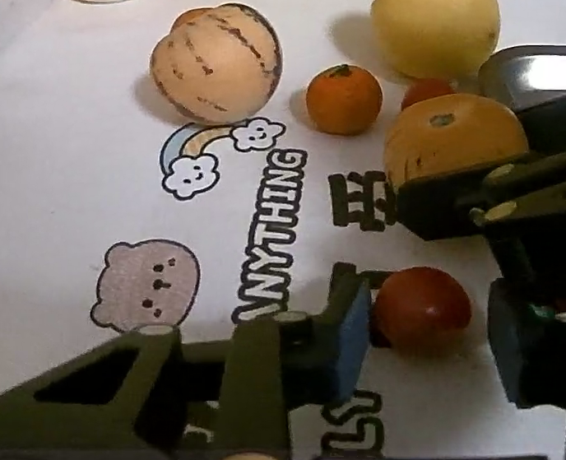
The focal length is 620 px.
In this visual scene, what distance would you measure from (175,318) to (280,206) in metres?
0.06

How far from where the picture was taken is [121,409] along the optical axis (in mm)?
78

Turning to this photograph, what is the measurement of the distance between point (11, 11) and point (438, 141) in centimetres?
24.5

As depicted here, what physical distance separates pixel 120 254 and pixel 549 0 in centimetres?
31.7

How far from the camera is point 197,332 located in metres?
0.17

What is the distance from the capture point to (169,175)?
218 millimetres

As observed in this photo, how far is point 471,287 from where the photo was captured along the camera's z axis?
7.03 inches

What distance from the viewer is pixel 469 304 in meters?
0.16

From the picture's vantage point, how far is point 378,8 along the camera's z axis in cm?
25.1

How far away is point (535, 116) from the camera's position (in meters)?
0.18

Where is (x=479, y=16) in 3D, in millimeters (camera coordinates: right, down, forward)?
(81, -90, 237)

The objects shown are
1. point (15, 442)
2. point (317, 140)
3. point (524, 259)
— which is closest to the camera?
point (15, 442)

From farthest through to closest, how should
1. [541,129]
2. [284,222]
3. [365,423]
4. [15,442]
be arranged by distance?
[284,222]
[541,129]
[365,423]
[15,442]

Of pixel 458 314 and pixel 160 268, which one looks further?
pixel 160 268

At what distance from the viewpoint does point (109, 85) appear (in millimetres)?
260

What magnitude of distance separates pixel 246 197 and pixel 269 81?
4.6 cm

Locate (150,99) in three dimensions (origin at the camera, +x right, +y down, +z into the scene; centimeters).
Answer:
(-5.8, -5.3, 25.4)

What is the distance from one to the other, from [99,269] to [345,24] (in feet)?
0.64

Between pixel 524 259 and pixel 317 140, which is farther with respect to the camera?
pixel 317 140

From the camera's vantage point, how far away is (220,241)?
19.4cm

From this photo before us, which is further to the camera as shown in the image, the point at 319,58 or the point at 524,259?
the point at 319,58

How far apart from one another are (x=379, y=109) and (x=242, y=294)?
10.1 centimetres

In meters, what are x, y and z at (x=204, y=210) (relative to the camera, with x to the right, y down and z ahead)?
(-0.027, -0.006, 0.205)
